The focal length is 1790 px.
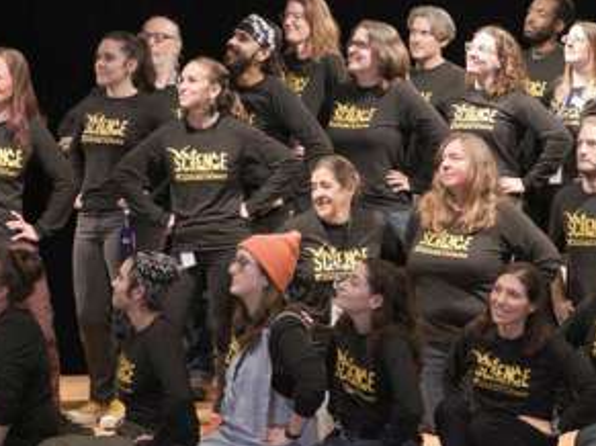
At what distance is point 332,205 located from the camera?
6004 millimetres

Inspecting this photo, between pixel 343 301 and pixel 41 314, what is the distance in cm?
161

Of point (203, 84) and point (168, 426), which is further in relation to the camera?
point (203, 84)

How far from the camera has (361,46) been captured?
6.67 metres

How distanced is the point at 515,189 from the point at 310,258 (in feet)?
3.18

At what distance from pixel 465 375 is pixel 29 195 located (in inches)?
130

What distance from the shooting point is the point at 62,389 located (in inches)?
292

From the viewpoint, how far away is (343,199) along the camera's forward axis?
19.7 feet

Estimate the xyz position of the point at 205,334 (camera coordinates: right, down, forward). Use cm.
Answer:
(-35, 43, 690)

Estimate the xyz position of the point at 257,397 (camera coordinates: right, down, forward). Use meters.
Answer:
(-0.12, 0.51, 5.29)

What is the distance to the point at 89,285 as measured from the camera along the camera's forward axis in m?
6.91

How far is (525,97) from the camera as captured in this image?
6658 mm

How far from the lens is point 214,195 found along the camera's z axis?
6.52m

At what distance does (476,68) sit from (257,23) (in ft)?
2.74

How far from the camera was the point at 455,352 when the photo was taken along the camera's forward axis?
5396 mm

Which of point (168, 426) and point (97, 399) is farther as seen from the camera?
point (97, 399)

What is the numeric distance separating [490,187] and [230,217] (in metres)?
1.06

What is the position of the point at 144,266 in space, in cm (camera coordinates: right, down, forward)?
(-45, 13, 535)

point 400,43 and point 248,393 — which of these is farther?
point 400,43

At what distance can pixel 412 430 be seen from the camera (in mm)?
5229

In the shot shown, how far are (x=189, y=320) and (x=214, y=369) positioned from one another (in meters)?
0.24
